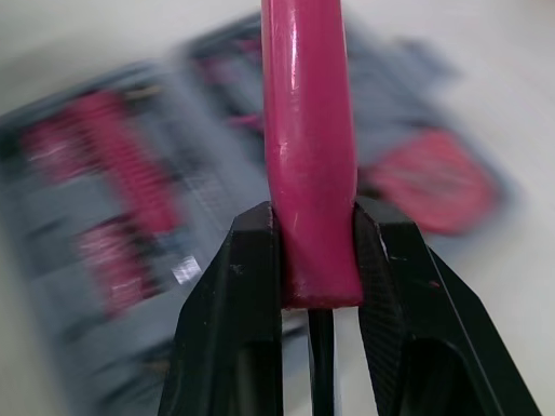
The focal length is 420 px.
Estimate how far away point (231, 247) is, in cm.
7.4
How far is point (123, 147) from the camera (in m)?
0.238
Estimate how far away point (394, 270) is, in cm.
6.7
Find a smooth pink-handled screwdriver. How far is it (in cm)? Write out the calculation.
Location: (310, 135)
Edges: (265, 135), (352, 129)
Size in pixels = √((352 - 265)² + (135 - 129)²) = 87 px
Actual size ≈ 2.0 cm
Depth = focal length · actual size / size in pixels = 420 · 2.0 / 87 = 9.7 cm
